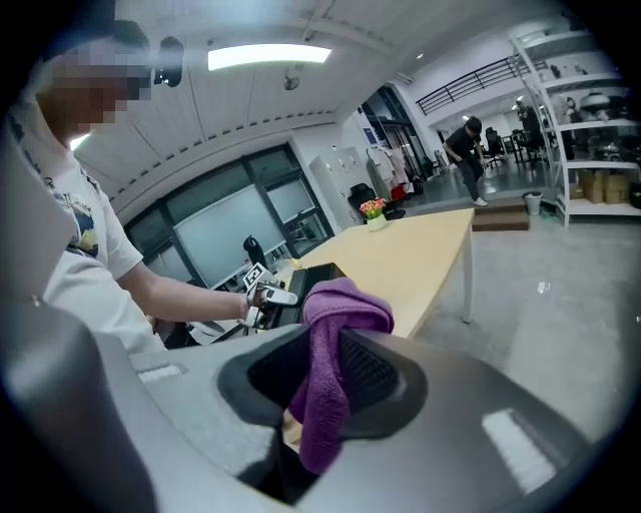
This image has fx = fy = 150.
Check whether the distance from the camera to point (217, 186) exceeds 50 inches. yes
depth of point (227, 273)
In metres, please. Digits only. 2.235
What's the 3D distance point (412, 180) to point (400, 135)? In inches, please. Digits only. 74.7
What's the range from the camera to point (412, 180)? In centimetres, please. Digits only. 328.4
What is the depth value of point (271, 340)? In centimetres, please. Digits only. 7.7
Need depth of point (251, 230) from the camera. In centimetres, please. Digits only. 241.0
